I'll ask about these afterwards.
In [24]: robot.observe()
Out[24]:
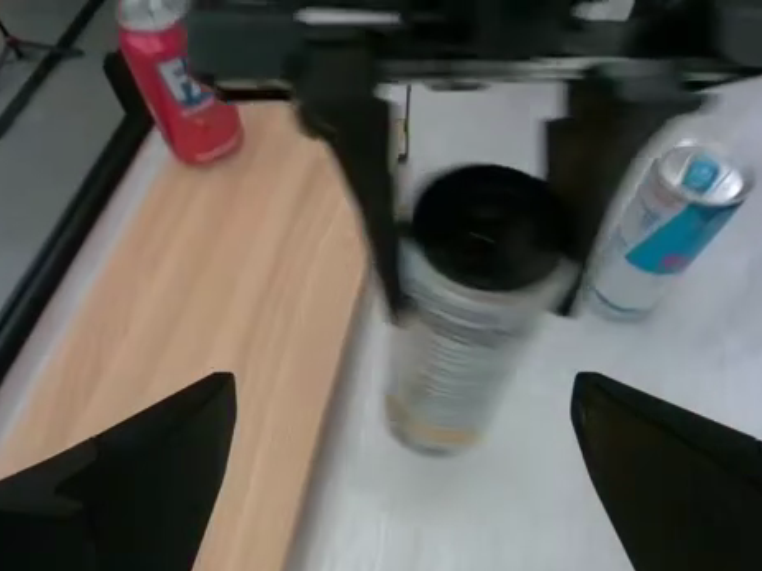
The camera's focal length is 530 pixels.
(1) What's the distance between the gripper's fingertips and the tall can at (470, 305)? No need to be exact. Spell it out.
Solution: Six centimetres.
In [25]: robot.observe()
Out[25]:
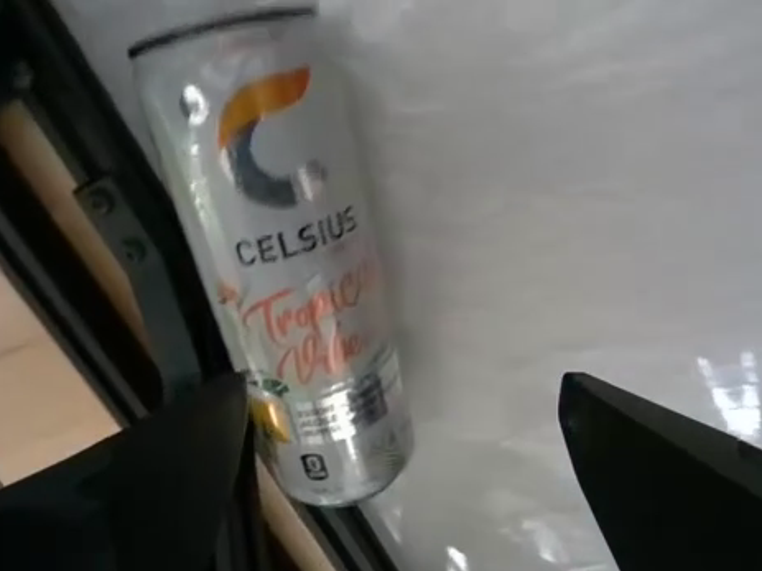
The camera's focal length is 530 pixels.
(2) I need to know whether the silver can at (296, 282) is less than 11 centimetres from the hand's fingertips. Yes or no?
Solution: Yes.
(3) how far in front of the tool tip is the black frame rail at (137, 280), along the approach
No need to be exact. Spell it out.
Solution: Seven centimetres.
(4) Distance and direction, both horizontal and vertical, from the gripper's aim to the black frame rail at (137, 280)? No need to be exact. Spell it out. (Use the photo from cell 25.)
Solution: Eight centimetres to the left, zero centimetres up.
